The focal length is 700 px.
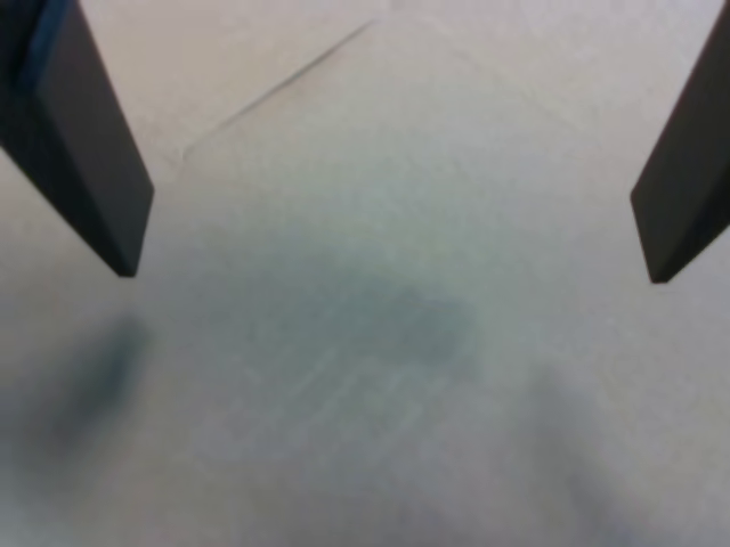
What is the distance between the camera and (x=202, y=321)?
166 millimetres

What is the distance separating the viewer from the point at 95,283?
0.551 feet

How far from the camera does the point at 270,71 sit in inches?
8.08

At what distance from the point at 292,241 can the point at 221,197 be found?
2.2 centimetres

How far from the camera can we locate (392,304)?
17.3cm

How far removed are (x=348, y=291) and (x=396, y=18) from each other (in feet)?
0.317

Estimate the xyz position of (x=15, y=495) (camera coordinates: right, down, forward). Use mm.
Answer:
(-72, 46, 145)

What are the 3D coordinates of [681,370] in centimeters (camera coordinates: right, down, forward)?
(7.6, 2.4, 17.3)

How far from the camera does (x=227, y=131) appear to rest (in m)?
0.193

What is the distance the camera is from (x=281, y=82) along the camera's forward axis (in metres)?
0.203

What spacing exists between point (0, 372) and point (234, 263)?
5.6 centimetres

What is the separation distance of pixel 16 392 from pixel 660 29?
214mm

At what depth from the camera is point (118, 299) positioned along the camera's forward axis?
0.547ft

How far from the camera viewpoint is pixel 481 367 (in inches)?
6.62

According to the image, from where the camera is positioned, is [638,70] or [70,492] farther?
[638,70]

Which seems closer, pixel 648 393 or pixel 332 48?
pixel 648 393

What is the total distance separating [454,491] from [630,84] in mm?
136

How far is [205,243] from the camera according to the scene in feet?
0.578

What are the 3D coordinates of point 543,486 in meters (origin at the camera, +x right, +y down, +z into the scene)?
(0.039, 0.047, 0.157)

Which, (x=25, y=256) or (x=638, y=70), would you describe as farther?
(x=638, y=70)

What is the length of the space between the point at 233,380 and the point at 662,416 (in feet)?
0.329
